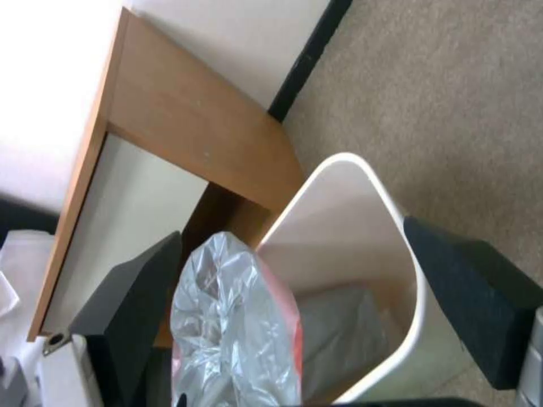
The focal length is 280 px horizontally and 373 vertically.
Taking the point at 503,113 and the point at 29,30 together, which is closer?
the point at 503,113

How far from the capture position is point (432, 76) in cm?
50.3

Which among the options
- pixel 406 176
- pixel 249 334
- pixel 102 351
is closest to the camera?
pixel 102 351

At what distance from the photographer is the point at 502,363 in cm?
7.5

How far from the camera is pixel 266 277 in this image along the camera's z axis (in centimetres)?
27.3

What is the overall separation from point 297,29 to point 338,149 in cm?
26.5

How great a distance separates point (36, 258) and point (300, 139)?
2.274 ft

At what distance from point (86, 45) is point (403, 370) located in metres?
0.717

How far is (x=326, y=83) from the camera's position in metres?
0.716

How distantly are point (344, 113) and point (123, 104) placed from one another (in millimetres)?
467

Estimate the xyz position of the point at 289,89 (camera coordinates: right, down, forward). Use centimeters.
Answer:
(4.7, -24.6, 78.5)

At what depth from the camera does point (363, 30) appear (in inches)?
25.82

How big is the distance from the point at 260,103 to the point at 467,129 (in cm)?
50.7

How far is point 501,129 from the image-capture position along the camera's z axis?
405 millimetres

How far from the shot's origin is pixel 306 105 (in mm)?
758

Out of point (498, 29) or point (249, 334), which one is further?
point (498, 29)

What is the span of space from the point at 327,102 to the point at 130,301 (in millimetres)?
676

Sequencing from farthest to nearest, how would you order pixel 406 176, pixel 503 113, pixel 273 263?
pixel 406 176
pixel 503 113
pixel 273 263

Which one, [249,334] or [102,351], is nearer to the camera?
[102,351]

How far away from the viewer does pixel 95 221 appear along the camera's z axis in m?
0.411

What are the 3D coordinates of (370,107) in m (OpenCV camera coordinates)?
(0.211, -0.157, 0.598)

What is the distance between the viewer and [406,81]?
543 mm

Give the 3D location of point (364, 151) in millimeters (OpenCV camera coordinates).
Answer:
(194, -84, 585)
